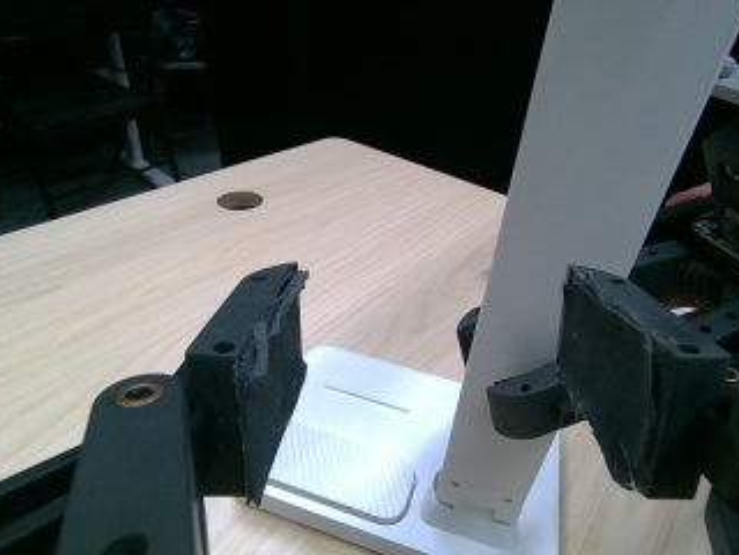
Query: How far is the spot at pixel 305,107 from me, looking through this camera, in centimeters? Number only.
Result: 145.5
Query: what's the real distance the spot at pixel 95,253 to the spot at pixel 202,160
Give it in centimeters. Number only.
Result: 181.3
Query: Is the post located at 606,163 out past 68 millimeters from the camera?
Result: yes
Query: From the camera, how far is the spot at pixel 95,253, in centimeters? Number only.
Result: 45.1
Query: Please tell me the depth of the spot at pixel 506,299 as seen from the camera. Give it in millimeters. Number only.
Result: 166
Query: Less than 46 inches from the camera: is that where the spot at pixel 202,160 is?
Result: no
